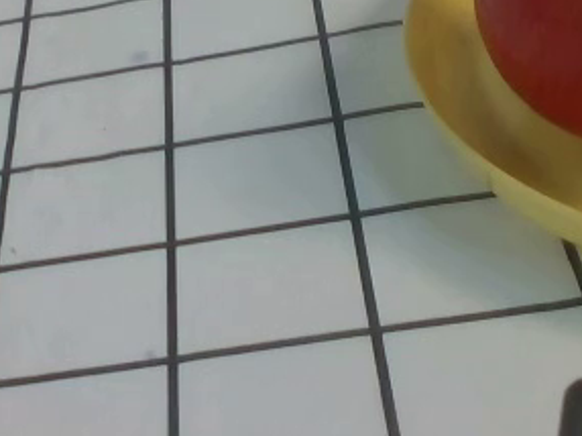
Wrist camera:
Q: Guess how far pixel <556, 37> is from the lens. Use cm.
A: Roughly 28.3 cm.
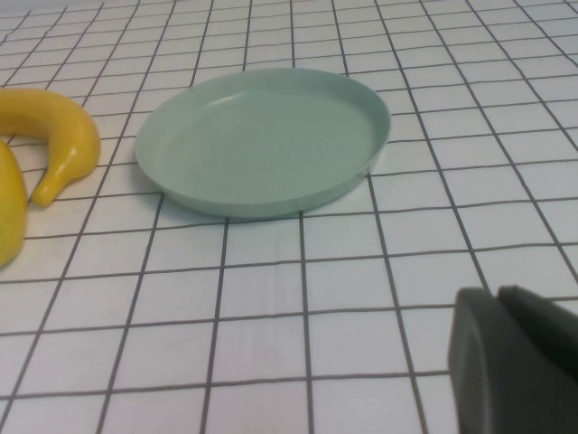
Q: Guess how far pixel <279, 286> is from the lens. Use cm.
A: Roughly 30.3 cm.
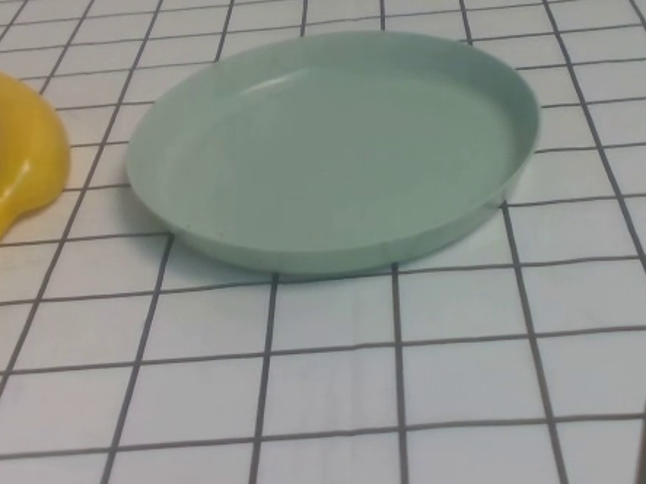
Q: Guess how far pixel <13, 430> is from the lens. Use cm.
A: Roughly 30.0 cm.
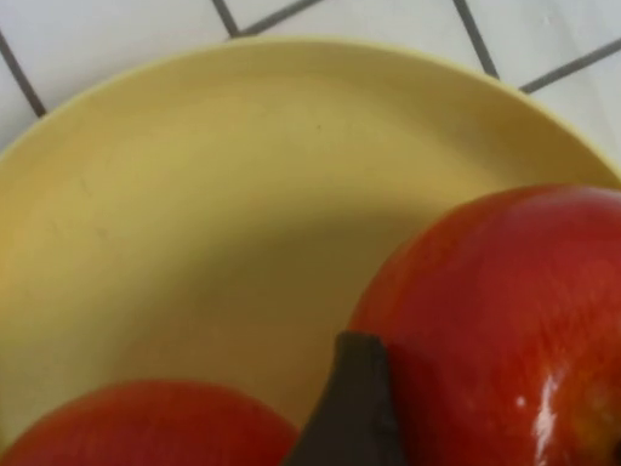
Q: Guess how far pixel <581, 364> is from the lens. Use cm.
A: Roughly 9.3 cm.
